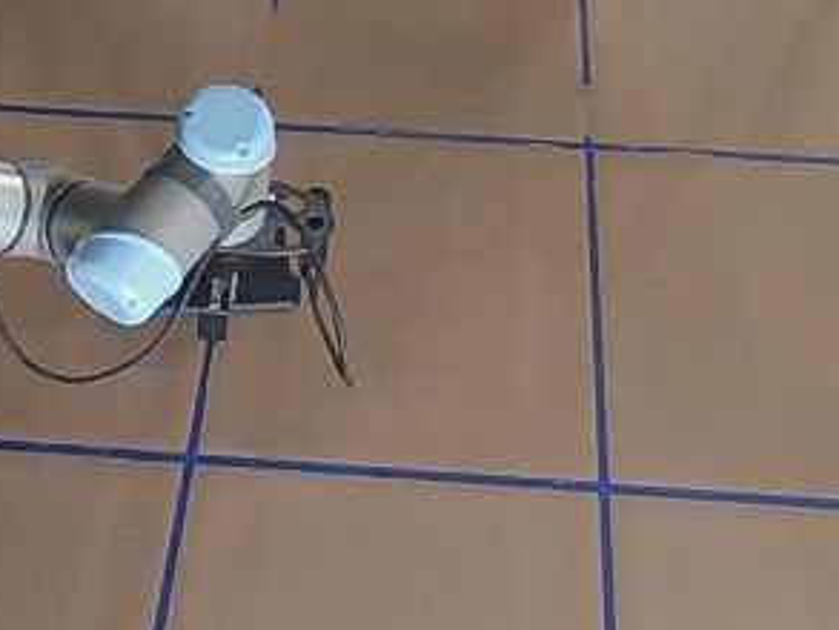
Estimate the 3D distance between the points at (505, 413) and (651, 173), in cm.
34.5
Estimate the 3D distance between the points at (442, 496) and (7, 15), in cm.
81.7
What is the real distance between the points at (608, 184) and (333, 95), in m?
0.342
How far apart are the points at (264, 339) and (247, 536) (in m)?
0.200
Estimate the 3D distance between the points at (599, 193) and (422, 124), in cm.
22.2
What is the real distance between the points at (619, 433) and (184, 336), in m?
0.451
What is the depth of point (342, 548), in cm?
97.5
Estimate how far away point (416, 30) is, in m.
1.344
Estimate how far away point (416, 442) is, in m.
1.031
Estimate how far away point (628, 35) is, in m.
1.338
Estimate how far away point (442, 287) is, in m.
1.129
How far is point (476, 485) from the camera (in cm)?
100.6
